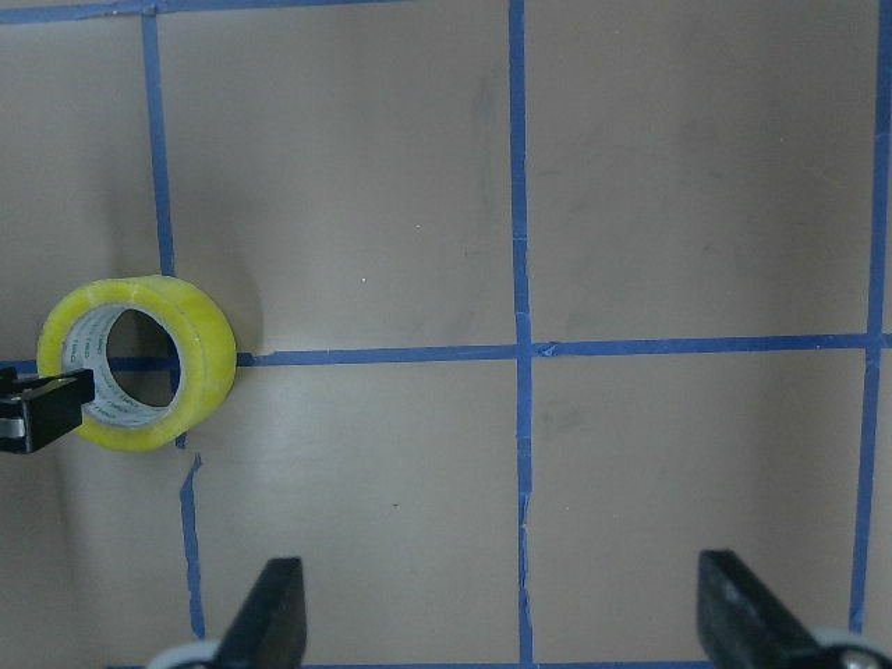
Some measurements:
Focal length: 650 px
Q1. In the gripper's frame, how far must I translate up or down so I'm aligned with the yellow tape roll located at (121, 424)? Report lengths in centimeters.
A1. You'd move 3.0 cm down.

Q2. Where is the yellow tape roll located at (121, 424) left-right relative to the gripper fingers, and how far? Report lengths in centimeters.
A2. My estimate is 22.7 cm left.

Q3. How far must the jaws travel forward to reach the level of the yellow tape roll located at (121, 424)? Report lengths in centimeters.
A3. 26.1 cm.

